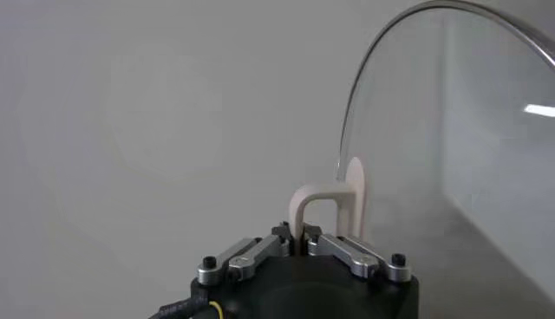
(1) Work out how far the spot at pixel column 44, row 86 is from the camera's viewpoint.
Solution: 56.7 cm
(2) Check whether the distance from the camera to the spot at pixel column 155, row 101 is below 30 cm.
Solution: no
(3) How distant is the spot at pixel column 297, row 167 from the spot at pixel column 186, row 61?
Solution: 30.6 cm
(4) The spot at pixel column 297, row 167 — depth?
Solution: 60.9 cm
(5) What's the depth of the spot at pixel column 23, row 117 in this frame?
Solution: 58.8 cm
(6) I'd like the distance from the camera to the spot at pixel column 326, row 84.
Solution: 55.7 cm
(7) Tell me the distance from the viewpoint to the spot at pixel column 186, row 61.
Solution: 54.8 cm
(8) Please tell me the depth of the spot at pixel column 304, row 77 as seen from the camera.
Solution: 55.4 cm
